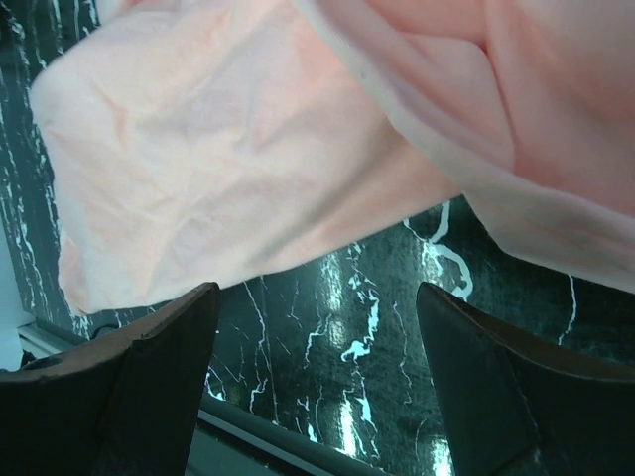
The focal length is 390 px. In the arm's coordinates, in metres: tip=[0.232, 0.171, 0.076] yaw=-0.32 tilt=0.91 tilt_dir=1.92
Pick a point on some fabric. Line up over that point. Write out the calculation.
Fabric: at (230, 141)
Where the gripper would land: (397, 259)
Gap right in the image ≈ -0.100 m
Gap up in the image ≈ 0.062 m
Image right, in the arm's axes = (cos(yaw), sin(yaw)) = (cos(-0.32), sin(-0.32)) = (0.949, -0.315)
Image up, in the arm's axes = (-sin(yaw), cos(yaw)) = (0.315, 0.949)
Move = gap right × image right + gap up × image up = -0.100 × (0.949, -0.315) + 0.062 × (0.315, 0.949) = (-0.075, 0.090) m
Goal = tip + move = (0.232, 0.171) + (-0.075, 0.090) = (0.157, 0.261) m
Length of the move = √((-0.075)² + 0.090²) = 0.117 m
Lined up to begin with (within 0.02 m)? 0.117 ≥ 0.02, so no
